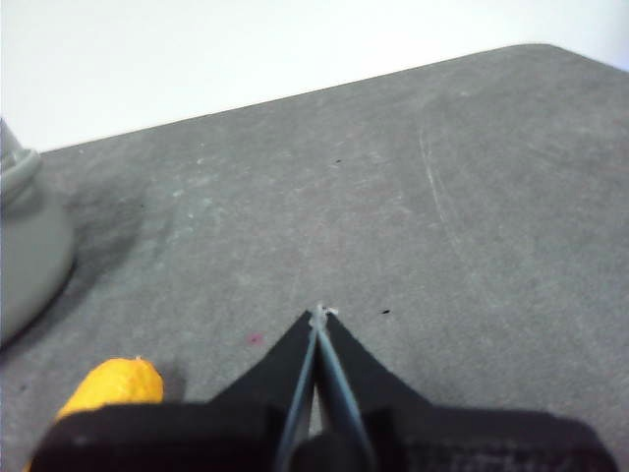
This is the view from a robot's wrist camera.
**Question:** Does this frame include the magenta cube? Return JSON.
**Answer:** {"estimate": false}

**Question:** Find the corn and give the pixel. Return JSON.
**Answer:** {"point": [113, 386]}

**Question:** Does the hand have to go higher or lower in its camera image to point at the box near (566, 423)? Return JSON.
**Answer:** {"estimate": null}

